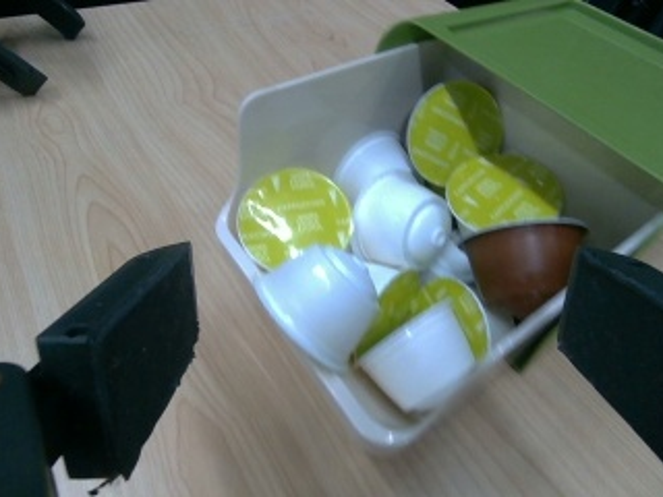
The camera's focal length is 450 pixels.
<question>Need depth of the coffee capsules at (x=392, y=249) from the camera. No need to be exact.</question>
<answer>21 centimetres</answer>
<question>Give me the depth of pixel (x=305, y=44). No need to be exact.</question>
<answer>45 centimetres</answer>
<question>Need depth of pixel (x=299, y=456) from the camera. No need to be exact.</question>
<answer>20 centimetres</answer>
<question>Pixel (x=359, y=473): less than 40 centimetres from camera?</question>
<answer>yes</answer>
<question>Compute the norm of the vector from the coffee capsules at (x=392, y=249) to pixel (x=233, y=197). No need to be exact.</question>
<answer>8 centimetres</answer>
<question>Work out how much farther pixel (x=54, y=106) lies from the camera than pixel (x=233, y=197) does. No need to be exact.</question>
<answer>13 centimetres</answer>
